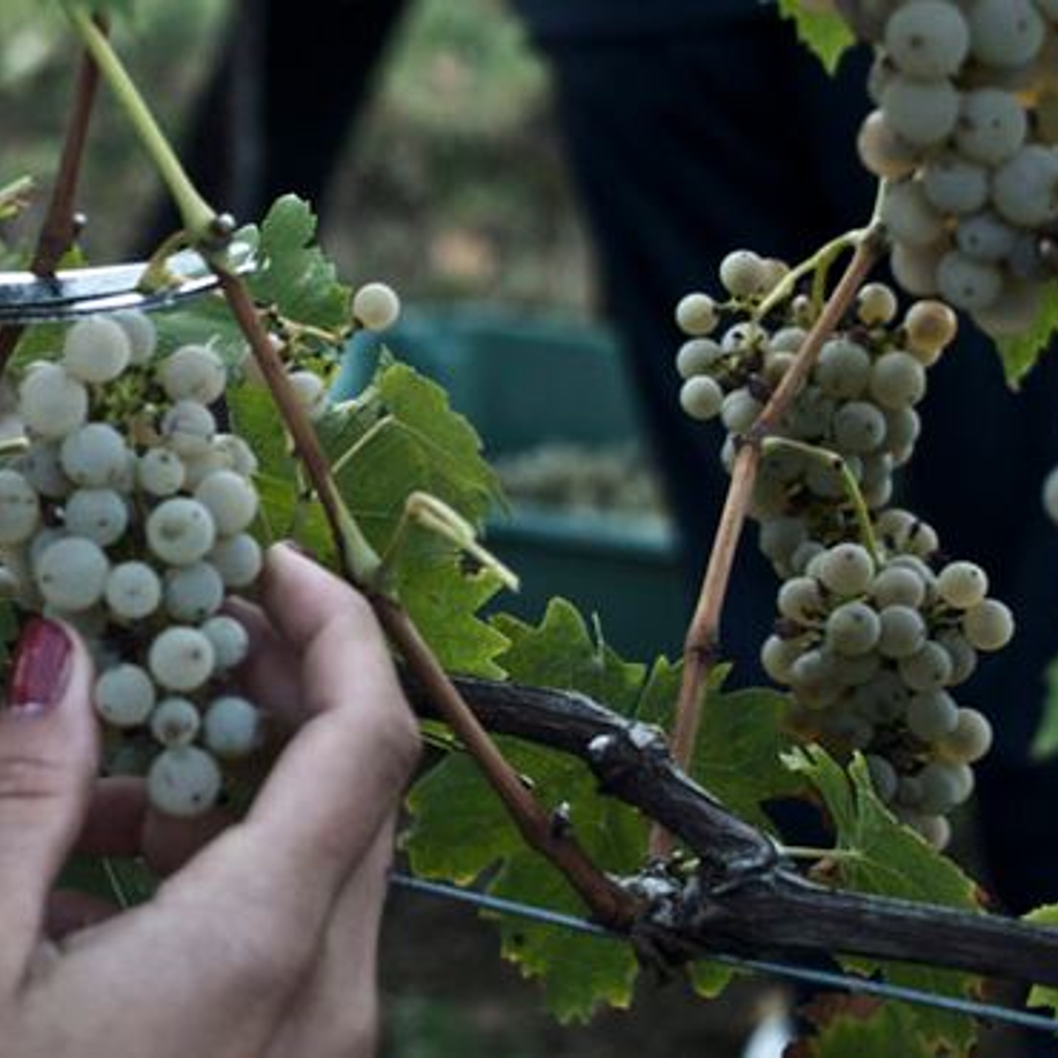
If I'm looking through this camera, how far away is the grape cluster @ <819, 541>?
31 inches
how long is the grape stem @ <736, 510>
6 inches
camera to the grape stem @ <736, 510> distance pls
29 inches
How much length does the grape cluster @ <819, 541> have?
6 inches
